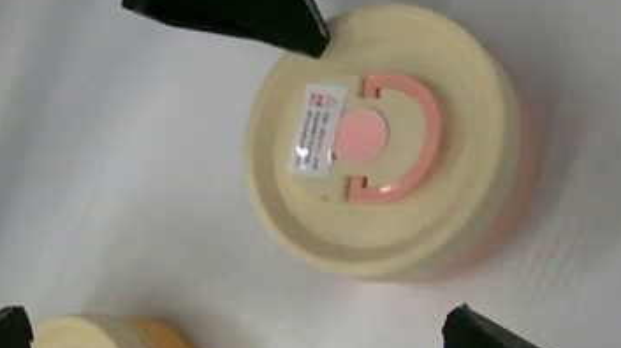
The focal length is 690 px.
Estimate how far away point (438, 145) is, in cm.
26.7
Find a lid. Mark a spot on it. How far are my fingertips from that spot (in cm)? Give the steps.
Where the fingertips would meet: pixel (232, 315), depth ~ 14.9 cm
Lid: pixel (384, 141), depth ~ 27.9 cm
Forward = object depth - fingertip depth = 27.9 - 14.9 = 13.0 cm
Right of the fingertips ~ 5.8 cm
Down from the fingertips ~ -5.3 cm
Total distance = sqrt(forward**2 + right**2 + down**2) = sqrt(13.0**2 + 5.8**2 + (-5.3)**2) = 15.2 cm
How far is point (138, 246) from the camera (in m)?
0.440
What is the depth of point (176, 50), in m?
0.444
